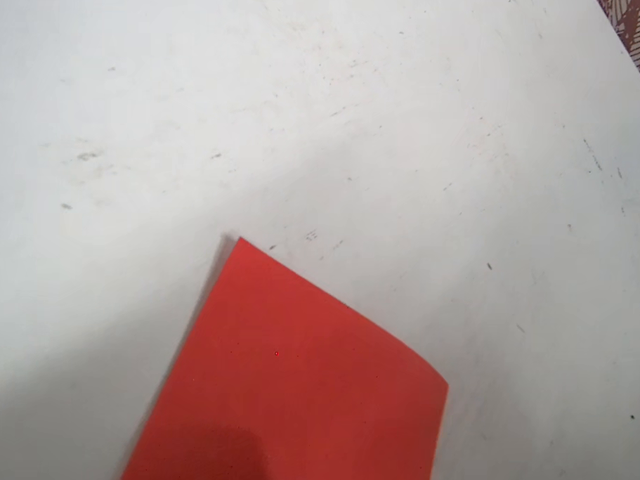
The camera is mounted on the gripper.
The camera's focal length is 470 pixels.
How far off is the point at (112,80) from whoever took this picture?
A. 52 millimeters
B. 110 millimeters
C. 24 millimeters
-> B
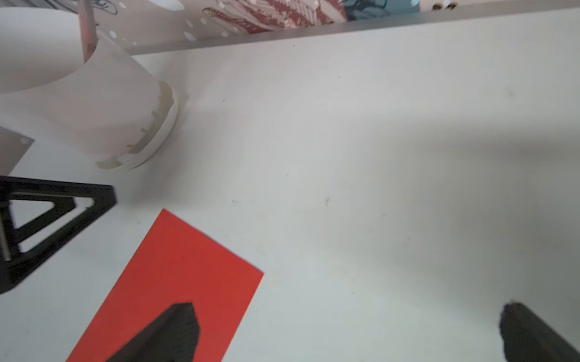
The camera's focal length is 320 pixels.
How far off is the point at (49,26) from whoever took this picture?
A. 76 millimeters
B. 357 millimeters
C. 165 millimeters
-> B
